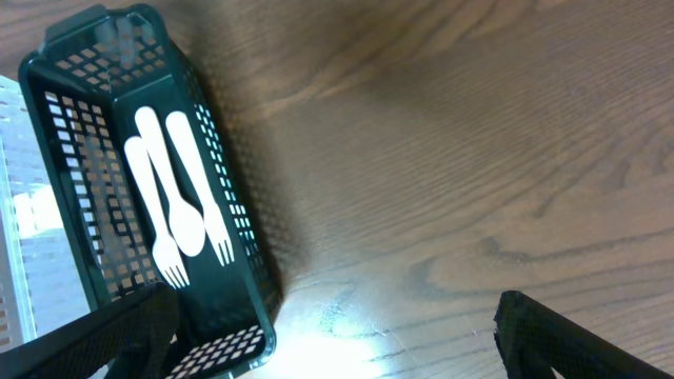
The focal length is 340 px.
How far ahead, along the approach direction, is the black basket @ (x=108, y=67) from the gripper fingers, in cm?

25.6 centimeters more.

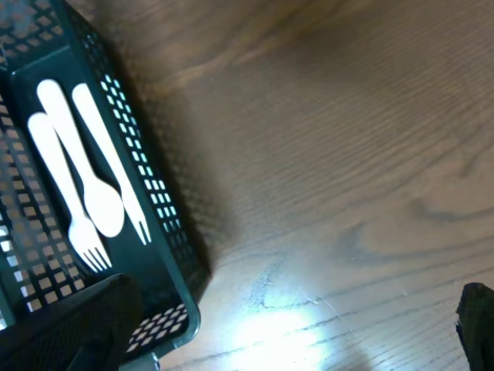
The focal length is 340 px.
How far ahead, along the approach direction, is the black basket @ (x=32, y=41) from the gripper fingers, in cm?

25.1 centimeters more.

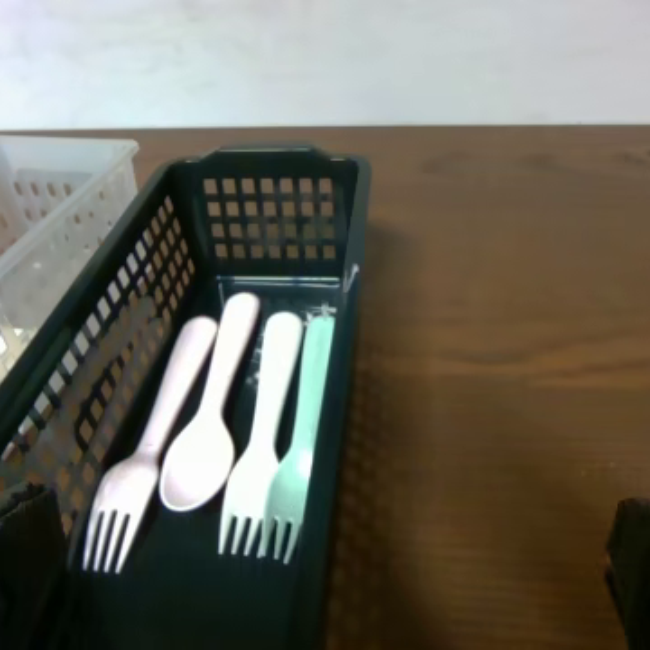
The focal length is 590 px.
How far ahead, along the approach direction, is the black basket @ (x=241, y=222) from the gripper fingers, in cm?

29.6 centimeters more.

